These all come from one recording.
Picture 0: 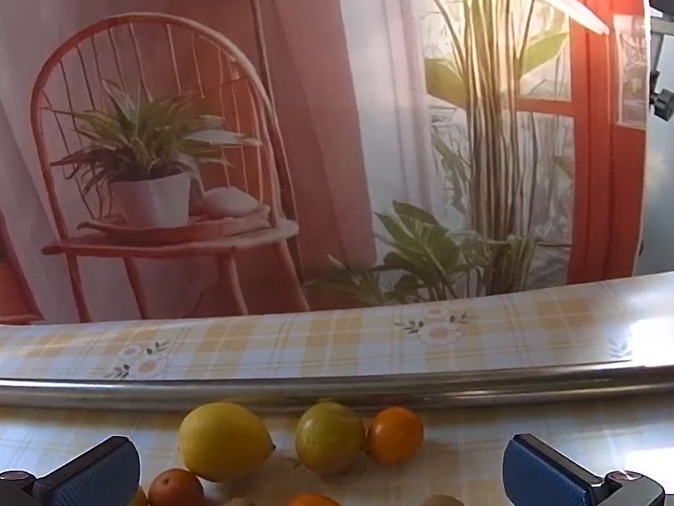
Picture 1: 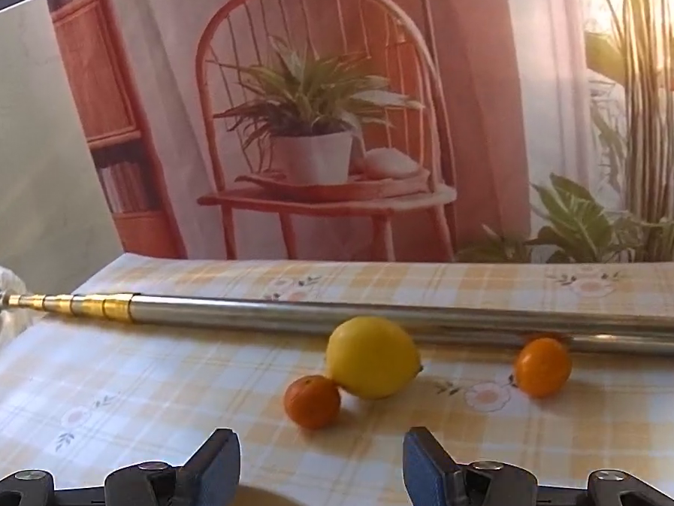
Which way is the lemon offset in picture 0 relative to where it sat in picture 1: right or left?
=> left
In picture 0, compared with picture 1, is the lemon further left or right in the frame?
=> left
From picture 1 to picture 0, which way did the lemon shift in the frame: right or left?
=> left
